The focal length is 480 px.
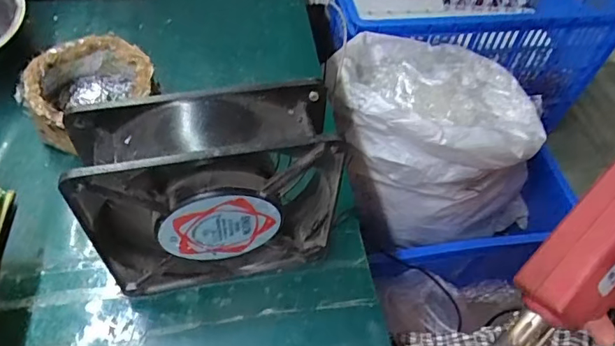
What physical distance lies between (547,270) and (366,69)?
78.4 cm

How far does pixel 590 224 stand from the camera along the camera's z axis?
0.706 ft

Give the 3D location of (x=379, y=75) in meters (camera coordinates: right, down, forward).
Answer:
(0.140, -0.190, 0.944)

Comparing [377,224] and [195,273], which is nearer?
[195,273]

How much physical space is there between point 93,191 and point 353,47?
78.9cm

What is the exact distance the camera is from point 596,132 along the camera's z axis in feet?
4.723

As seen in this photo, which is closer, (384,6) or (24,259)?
(24,259)

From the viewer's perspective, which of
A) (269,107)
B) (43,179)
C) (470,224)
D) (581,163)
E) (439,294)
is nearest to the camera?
(269,107)

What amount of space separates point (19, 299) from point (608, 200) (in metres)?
0.310

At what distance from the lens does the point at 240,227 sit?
0.807ft

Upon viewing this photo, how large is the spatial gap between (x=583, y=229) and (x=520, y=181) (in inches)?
36.00

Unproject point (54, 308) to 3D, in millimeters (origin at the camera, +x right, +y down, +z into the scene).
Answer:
(-143, 77, 274)

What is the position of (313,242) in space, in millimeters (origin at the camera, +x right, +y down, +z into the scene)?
(4, 41, 286)

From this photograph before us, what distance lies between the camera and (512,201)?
1101mm

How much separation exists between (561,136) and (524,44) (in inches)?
15.61

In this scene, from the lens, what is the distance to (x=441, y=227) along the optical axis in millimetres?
956

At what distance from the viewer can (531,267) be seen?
220mm

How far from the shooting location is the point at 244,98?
0.219 meters

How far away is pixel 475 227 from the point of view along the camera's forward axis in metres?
1.048

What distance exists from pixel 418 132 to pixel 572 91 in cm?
80.3

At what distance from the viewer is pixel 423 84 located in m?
0.850

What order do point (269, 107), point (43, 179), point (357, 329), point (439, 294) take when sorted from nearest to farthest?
point (269, 107), point (357, 329), point (43, 179), point (439, 294)

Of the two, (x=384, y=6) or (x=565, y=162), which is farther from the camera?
(x=565, y=162)
